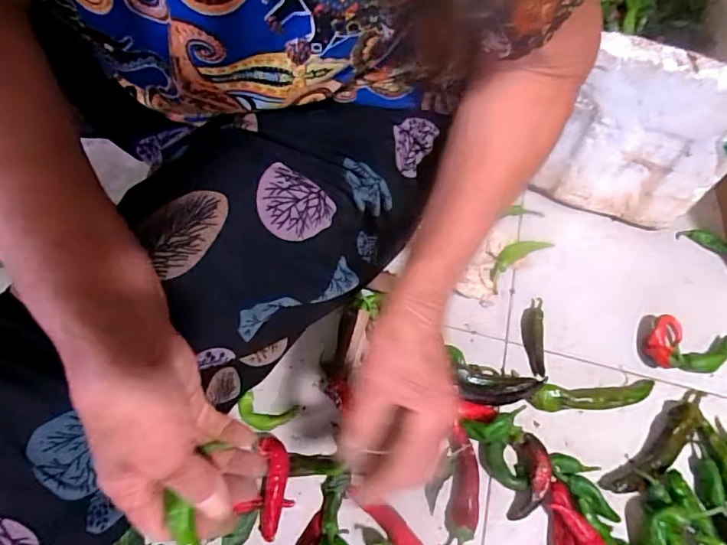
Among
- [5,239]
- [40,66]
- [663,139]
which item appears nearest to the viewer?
[5,239]

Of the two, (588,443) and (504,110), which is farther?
(588,443)

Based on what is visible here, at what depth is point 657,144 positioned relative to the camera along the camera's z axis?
559mm

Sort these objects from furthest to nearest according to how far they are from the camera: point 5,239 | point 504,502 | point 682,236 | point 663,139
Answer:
point 682,236 > point 663,139 > point 504,502 > point 5,239

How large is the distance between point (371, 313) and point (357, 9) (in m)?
0.371

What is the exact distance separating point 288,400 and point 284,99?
33.5 centimetres

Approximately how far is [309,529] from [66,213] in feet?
1.180

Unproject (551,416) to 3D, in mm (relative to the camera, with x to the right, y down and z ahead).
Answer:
(207, 159, 524)

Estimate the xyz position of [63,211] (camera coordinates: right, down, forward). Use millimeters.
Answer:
(-155, -31, 245)

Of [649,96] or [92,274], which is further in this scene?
[649,96]

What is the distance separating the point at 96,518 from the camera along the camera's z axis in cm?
28.8

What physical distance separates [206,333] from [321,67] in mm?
186

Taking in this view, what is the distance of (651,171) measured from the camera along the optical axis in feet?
1.940

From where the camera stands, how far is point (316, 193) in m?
0.331

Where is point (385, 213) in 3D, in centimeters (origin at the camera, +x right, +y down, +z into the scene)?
(1.8, -4.9, 39.0)

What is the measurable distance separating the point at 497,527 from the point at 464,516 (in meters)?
0.038

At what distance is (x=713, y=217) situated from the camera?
2.331 ft

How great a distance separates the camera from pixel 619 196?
64.2 cm

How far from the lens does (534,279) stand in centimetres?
61.7

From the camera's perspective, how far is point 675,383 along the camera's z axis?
556 mm

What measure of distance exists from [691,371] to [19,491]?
637 mm

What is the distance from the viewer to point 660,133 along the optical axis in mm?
543

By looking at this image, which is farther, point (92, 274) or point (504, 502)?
point (504, 502)
